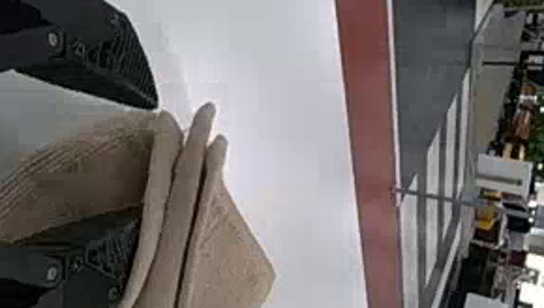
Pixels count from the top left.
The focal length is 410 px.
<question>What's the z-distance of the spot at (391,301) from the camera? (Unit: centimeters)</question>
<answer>419.1 cm</answer>
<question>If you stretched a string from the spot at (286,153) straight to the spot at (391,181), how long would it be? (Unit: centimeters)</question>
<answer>332.7 cm</answer>
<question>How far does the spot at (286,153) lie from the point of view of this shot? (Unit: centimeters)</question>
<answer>41.5 cm</answer>
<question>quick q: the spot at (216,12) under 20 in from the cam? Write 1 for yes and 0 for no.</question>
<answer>1</answer>
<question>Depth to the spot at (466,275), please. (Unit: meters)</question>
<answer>8.266 m</answer>
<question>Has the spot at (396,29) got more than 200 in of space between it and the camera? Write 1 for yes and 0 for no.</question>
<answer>0</answer>
